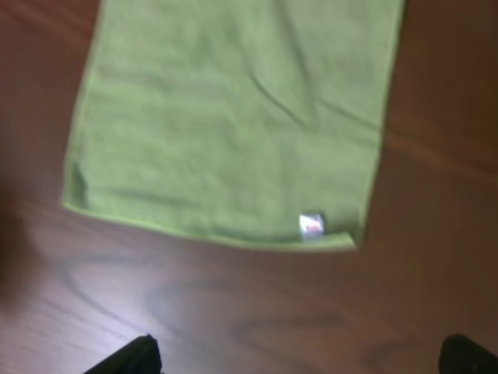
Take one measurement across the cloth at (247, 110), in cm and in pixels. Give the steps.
Actual size: about 30.5 cm
Endpoints: (83, 85), (381, 131)
Size in the image = sqrt((381 - 83)^2 + (131 - 85)^2) = 302 px
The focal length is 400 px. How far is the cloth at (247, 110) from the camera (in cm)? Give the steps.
Depth = focal length * actual size / size in the image = 400 * 30.5 / 302 = 40.4 cm
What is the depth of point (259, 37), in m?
0.404
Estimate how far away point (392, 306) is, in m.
0.423
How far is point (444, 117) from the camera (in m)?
0.417
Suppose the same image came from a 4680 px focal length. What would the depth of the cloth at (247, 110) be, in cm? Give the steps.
Depth = focal length * actual size / size in the image = 4680 * 30.5 / 302 = 472.6 cm
